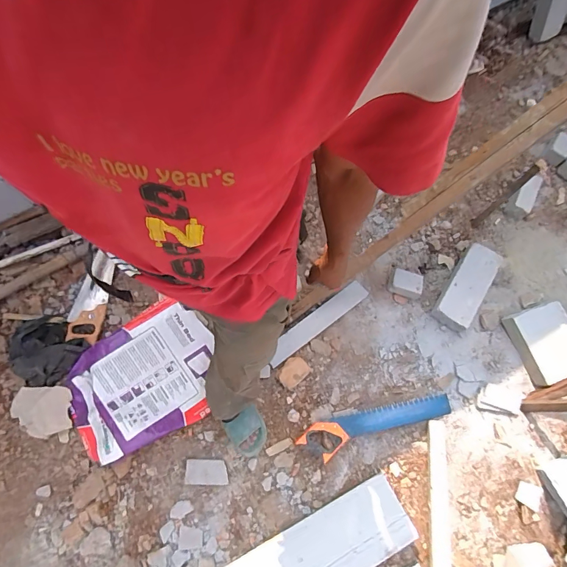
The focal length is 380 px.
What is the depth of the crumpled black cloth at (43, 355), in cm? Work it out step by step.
Opposite edges: (67, 322), (14, 374)
Actual size ≈ 25.8 cm
Size in pixels = √((67 − 14)² + (374 − 322)²) = 74 px
Distance from the camera = focal length × actual size / size in pixels = 380 × 25.8 / 74 = 132.5 cm
